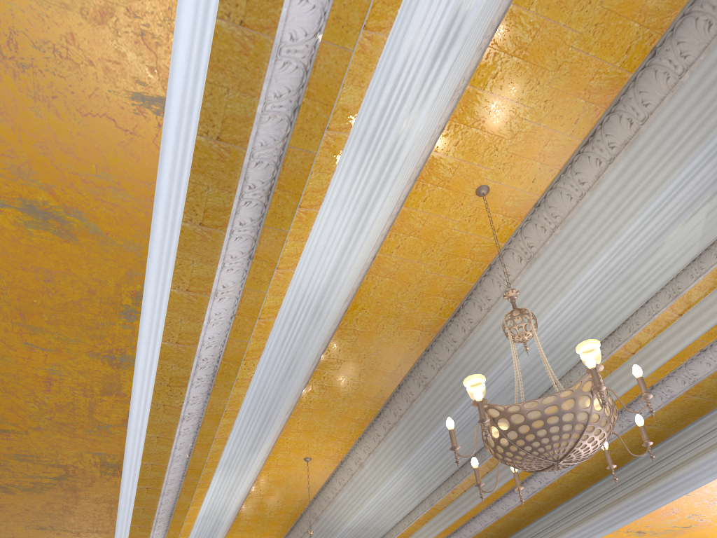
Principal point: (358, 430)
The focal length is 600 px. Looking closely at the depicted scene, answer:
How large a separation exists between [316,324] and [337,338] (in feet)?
3.05

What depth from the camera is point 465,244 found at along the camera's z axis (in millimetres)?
4462

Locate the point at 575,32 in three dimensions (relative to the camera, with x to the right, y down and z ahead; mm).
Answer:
(1166, -2132, 3216)

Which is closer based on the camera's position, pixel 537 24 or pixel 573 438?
pixel 573 438

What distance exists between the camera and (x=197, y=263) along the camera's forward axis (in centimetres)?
290

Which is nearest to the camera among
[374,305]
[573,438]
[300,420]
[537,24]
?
[573,438]

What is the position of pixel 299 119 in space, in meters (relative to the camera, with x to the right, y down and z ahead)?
(-0.24, -1.25, 2.41)

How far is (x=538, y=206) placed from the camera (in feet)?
13.7

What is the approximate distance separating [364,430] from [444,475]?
102 centimetres

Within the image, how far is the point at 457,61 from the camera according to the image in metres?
2.85

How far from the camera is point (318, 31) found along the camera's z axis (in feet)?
6.98

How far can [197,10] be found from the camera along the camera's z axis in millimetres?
1509

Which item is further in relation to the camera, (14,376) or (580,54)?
(580,54)

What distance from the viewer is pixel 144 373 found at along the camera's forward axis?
277cm

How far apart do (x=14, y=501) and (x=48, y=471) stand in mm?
507

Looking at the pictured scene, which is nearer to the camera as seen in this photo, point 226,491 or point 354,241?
point 354,241

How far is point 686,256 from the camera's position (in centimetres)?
385

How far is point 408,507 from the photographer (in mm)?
7143

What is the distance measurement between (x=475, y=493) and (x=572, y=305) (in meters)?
2.38

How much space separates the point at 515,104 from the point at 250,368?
2.33m

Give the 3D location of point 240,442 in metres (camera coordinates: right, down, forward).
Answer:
(-1.12, 0.12, 5.72)

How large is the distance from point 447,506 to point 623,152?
13.0 feet

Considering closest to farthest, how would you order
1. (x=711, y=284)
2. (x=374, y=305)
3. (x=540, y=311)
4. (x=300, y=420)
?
1. (x=711, y=284)
2. (x=540, y=311)
3. (x=374, y=305)
4. (x=300, y=420)
